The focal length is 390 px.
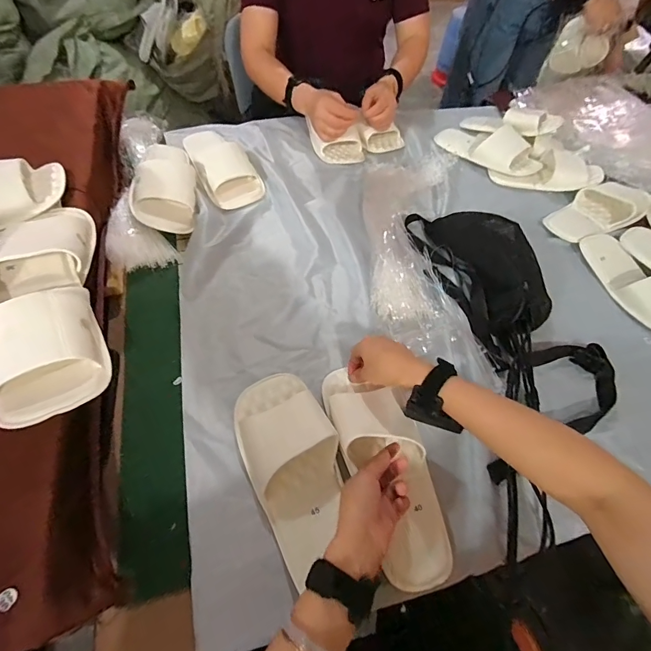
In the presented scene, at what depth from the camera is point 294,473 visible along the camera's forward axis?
467mm

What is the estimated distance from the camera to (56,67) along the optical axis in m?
1.62

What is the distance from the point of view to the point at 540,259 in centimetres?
74.8

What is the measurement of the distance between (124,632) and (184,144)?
84.8 centimetres

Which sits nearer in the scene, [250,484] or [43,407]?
[43,407]

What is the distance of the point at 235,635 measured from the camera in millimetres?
390

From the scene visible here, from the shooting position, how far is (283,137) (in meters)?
0.90

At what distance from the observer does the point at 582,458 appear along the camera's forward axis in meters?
0.34

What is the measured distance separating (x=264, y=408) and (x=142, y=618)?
0.824 feet

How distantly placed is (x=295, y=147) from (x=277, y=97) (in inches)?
5.16

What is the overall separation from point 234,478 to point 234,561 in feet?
0.29

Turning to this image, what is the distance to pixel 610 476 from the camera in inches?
12.93

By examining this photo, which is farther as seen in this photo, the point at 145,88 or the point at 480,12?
the point at 145,88

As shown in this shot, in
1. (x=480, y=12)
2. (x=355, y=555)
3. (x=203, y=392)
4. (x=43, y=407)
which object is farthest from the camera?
(x=480, y=12)

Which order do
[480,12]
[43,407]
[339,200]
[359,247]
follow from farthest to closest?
[480,12]
[339,200]
[359,247]
[43,407]

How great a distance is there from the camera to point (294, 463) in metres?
0.47

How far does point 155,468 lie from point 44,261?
0.29m

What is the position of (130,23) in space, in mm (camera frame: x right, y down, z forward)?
(-850, -1314, 1685)

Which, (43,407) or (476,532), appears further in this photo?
(476,532)

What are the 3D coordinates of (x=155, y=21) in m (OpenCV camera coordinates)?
(-0.747, -1.335, 1.700)

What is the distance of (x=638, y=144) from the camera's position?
0.84 meters

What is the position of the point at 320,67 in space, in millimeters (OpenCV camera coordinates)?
(-14, -671, 1008)

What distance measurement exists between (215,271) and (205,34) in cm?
153.8
